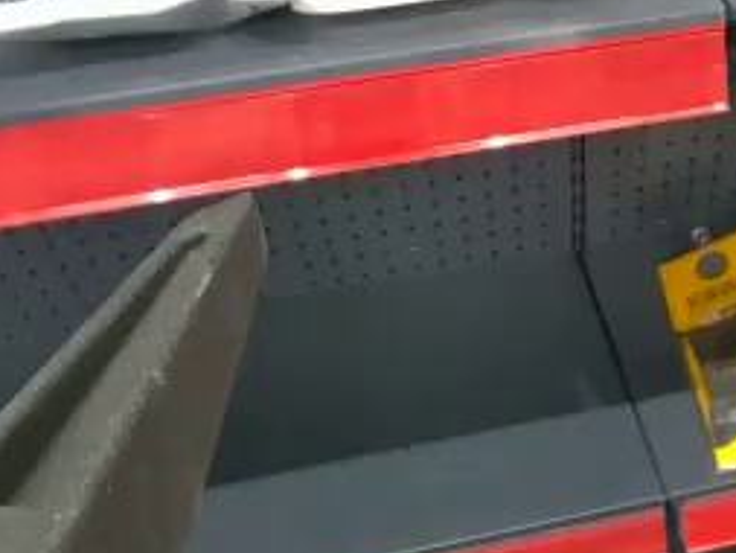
the spot at (254,368) depth estimate:
84.7 centimeters.
the spot at (80,193) depth value:
41.2 centimeters.
foreground pick, the spot at (711,193) vs the spot at (126,7):
The spot at (126,7).
the spot at (624,53) z-depth:
38.7 centimeters.
sensor-to-spot at (178,16) distance:
41.2 centimeters.
